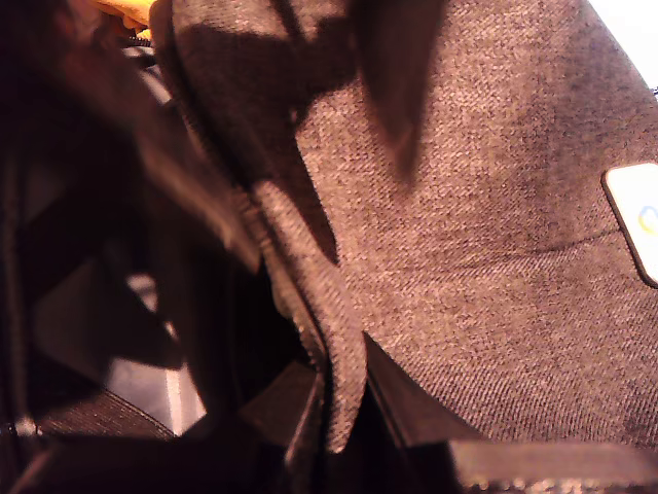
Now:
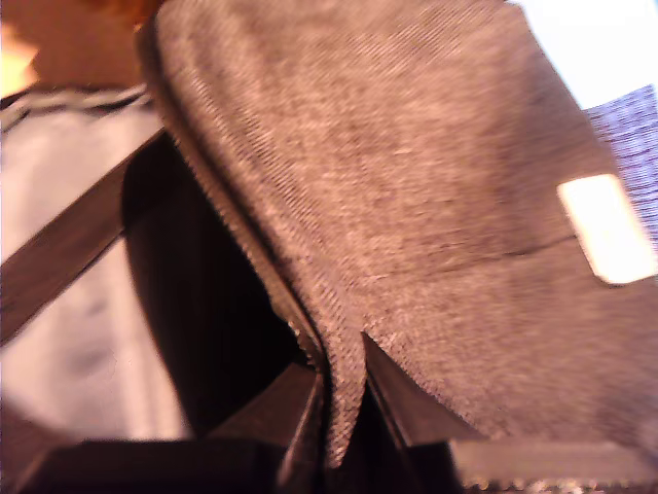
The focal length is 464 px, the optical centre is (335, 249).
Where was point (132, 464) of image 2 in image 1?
on the gripper
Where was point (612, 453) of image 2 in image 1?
on the gripper
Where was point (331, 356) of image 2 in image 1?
moved
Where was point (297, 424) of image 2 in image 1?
on the gripper
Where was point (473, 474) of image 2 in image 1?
on the gripper
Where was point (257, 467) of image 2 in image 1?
on the gripper
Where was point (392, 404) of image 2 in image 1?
on the gripper
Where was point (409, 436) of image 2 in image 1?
on the gripper
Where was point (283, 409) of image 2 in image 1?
on the gripper
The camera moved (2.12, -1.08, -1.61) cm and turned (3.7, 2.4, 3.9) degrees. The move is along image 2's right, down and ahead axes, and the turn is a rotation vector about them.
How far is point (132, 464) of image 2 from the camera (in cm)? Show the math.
In image 1: it moves with the camera, so can't triangulate
Depth ≈ 5.4 cm
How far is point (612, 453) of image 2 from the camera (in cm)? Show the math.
In image 1: it moves with the camera, so can't triangulate
Depth ≈ 5.6 cm
